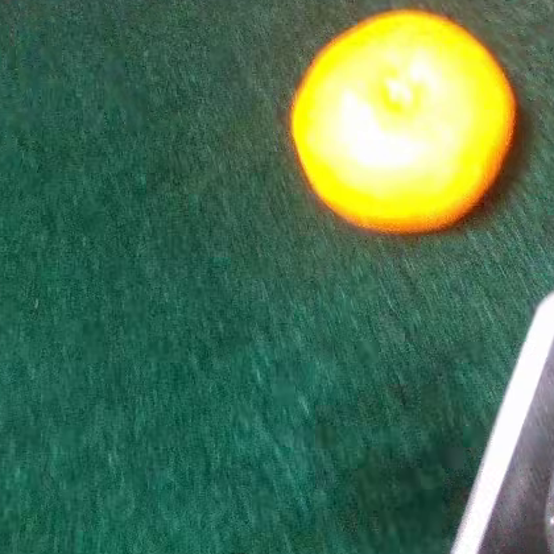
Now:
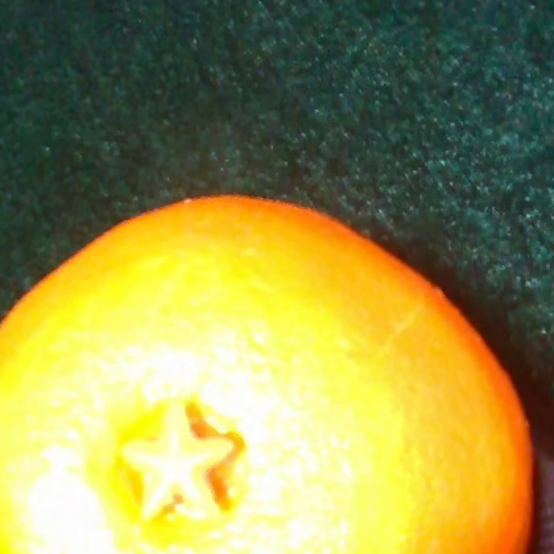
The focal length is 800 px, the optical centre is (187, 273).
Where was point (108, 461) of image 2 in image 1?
[380, 90]
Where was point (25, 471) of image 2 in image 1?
[351, 93]
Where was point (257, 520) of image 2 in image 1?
[428, 111]
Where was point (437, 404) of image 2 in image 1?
[490, 85]
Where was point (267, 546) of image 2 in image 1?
[430, 119]
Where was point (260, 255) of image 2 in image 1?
[435, 31]
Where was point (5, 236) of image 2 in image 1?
[287, 39]
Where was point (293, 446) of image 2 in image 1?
[442, 90]
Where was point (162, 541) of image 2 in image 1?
[397, 115]
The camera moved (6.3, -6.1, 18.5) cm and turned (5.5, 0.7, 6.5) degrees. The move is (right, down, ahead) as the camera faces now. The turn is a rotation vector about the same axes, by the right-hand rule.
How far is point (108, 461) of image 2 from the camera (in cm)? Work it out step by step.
Match in image 1: (380, 90)
Lens distortion: small
Without the rotation = (380, 90) rotated by (-5.5, -0.7, -6.5) degrees = (349, 150)
Shift in y = 150 - 461 = -311 px
Pixels from centre = 150 - 273 = -123 px
Depth = (focal length × move down - pixels from centre × move ahead) / shift = (800 × (-6.1) - (-123) × 18.5) / (-311) = (-4880 - (-2275.5)) / (-311) = -2604.5 / (-311) = 8.4 cm
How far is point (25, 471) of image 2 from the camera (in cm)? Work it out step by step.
Match in image 1: (351, 93)
Lens distortion: small
Without the rotation = (351, 93) rotated by (-5.5, -0.7, -6.5) degrees = (321, 156)
Shift in y = 156 - 471 = -315 px
Pixels from centre = 156 - 273 = -117 px
Depth = (focal length × move down - pixels from centre × move ahead) / shift = (800 × (-6.1) - (-117) × 18.5) / (-315) = (-4880 - (-2164.5)) / (-315) = -2715.5 / (-315) = 8.6 cm
